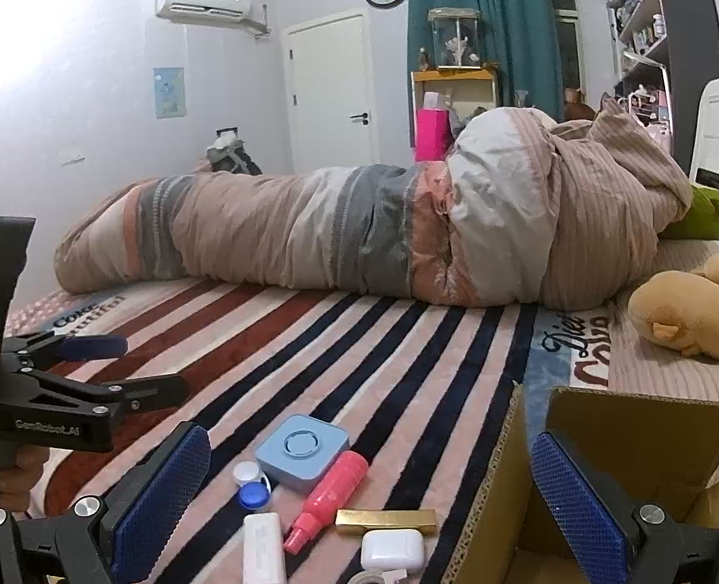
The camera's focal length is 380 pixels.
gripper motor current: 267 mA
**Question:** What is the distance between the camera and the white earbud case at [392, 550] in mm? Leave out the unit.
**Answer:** 255

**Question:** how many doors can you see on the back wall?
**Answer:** There is one white door.

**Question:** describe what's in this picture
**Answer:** A bedroom seen from over a bed with a striped blanket, with a rolled-up quilt across it, a few small items and an open box up front, and gripper parts at the edges.

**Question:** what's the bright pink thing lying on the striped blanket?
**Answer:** It's a small pink bottle with a narrower cap end.

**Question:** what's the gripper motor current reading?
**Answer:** 267 mA

